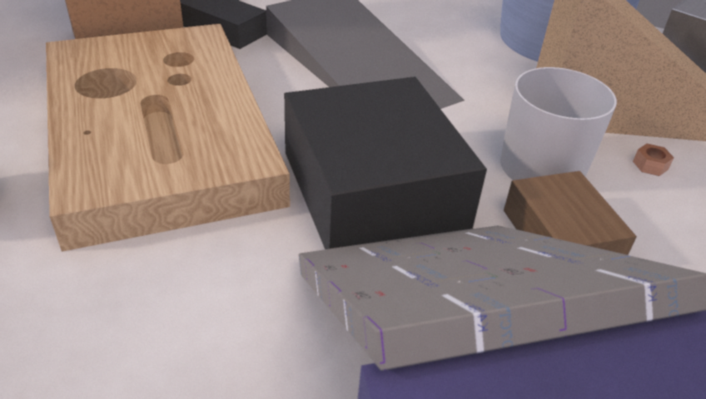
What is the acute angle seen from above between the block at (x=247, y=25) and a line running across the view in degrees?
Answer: 34
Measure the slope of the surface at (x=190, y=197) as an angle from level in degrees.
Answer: 90
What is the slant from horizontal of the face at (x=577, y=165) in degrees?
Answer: 87
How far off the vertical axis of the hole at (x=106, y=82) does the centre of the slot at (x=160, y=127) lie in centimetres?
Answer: 6
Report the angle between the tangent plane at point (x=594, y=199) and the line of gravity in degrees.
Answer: 90
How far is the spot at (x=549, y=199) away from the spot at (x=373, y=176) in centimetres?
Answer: 10
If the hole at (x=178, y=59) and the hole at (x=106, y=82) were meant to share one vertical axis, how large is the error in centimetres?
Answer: 5
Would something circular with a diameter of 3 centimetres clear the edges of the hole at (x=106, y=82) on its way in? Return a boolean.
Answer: true
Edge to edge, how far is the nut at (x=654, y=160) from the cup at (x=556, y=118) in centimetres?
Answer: 4
